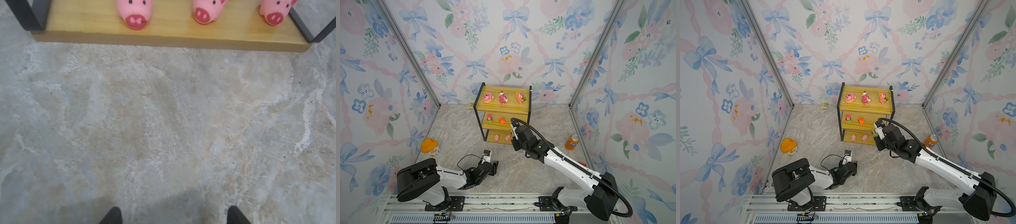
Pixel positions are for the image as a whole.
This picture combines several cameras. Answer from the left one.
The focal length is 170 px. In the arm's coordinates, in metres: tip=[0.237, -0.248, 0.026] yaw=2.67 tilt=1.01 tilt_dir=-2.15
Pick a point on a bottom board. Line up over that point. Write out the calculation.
Bottom board: pixel (91, 10)
Going straight down, the gripper lands at: (168, 217)
Offset right in the image ~ -0.077 m
Offset up in the image ~ 0.155 m
Image right, in the arm's axes = (cos(yaw), sin(yaw)) = (cos(2.67), sin(2.67)) = (-0.891, 0.454)
Image up, in the arm's axes = (-sin(yaw), cos(yaw)) = (-0.454, -0.891)
Move = offset right * image right + offset up * image up = -0.077 * (-0.891, 0.454) + 0.155 * (-0.454, -0.891) = (-0.002, -0.173) m
Target = tip + move = (0.237, -0.248) + (-0.002, -0.173) = (0.235, -0.421) m
Length of the move = sqrt((-0.002)**2 + (-0.173)**2) = 0.173 m
Lined up already (within 0.02 m)? 0.173 >= 0.02, so no
